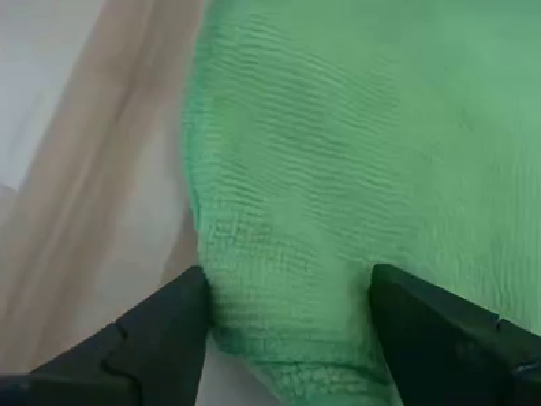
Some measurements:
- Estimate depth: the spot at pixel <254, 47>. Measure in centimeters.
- 12.0 cm
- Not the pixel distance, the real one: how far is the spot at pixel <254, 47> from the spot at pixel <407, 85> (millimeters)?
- 47 mm
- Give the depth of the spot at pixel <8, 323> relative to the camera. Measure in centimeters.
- 11.0 cm
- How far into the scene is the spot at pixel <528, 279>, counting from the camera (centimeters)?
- 12.4 cm
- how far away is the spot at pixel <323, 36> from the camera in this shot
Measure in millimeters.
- 125 mm
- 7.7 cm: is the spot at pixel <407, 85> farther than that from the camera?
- Yes
